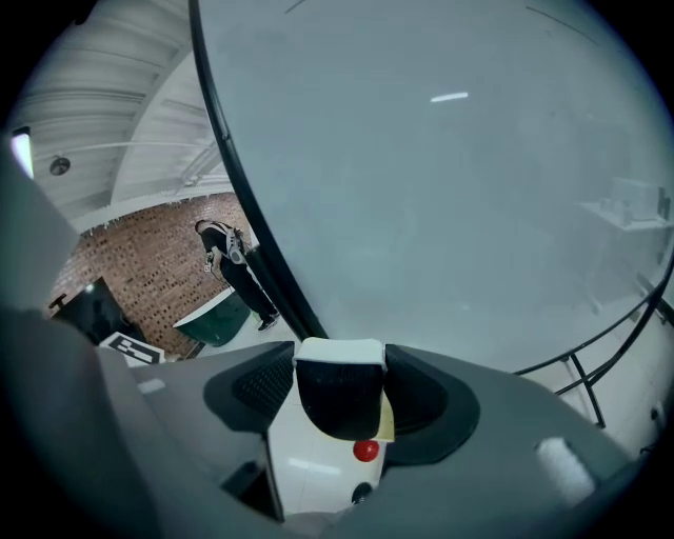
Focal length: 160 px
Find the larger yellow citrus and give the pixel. Not found
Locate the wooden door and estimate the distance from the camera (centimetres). Can't see any wooden door
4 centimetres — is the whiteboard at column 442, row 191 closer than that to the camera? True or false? False
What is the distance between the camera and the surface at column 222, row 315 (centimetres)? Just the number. 207.3
